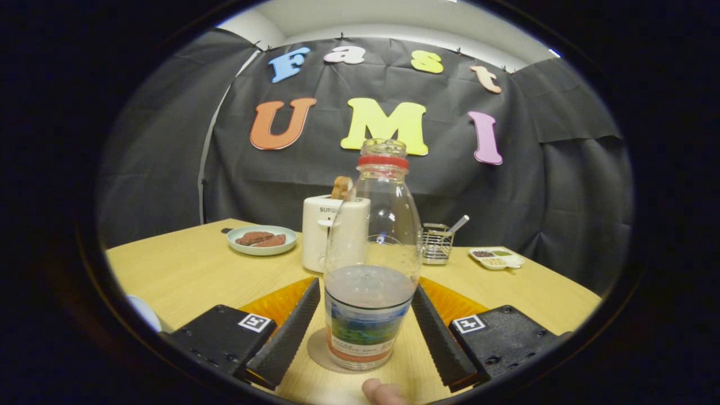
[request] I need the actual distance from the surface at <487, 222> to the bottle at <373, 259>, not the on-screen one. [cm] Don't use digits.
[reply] Seventy-five centimetres
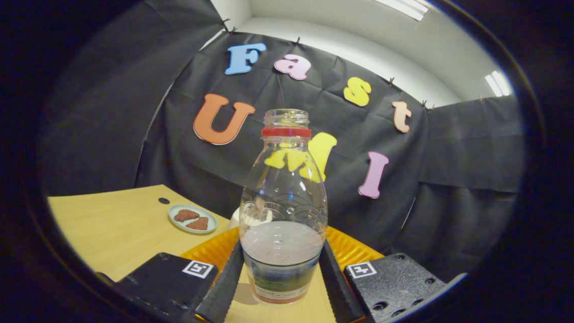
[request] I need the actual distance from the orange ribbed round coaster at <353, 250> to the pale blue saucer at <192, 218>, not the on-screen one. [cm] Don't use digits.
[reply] Sixty-four centimetres
